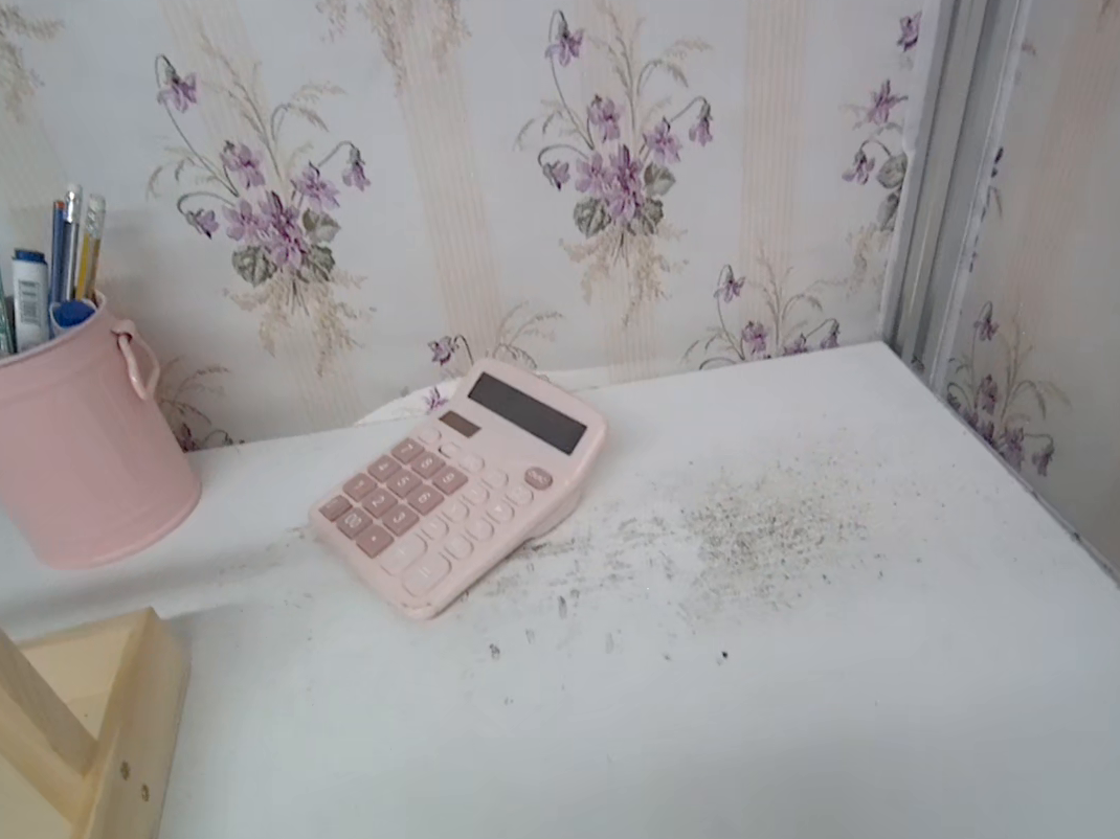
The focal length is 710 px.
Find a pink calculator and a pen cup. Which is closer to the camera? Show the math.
Pink calculator: at (477, 482), depth ≈ 38.9 cm
Pen cup: at (52, 421), depth ≈ 34.9 cm
Compare the depths: 34.9 < 38.9
Closer: pen cup
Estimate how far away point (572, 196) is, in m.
0.463
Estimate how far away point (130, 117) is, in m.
0.395
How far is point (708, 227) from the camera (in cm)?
48.9
